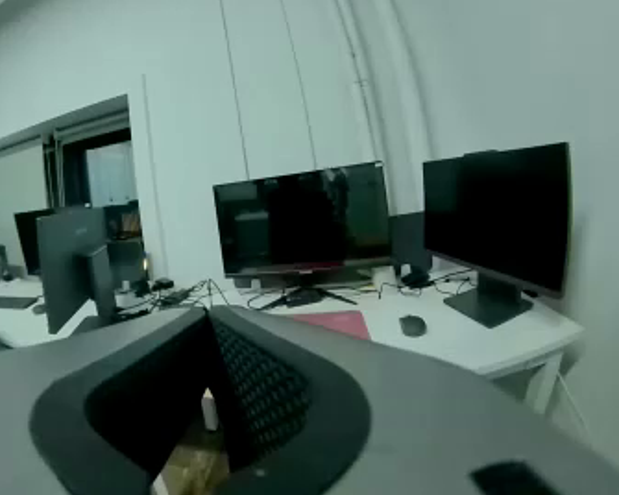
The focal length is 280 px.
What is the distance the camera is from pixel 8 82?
37.51 inches

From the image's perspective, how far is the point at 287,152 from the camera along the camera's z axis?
119.1 cm

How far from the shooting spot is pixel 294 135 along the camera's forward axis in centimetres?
117.3

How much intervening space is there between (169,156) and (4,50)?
1763mm

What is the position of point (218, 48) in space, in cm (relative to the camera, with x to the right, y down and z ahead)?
(-37.9, -92.1, 103.6)

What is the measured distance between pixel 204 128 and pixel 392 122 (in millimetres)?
856

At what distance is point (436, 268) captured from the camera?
3.624 ft

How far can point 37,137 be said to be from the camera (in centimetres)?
124.1

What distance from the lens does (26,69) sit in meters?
0.946

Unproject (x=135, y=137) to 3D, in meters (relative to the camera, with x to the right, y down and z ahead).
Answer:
(-0.851, -0.524, 1.124)

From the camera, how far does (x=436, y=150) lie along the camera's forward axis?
1.168 metres

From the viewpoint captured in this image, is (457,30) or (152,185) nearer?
(457,30)

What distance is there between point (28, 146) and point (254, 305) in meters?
2.023

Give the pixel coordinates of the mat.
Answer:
[337,324]

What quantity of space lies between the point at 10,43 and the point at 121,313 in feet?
7.159

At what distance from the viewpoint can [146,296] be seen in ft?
3.231

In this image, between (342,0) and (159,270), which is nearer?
(342,0)
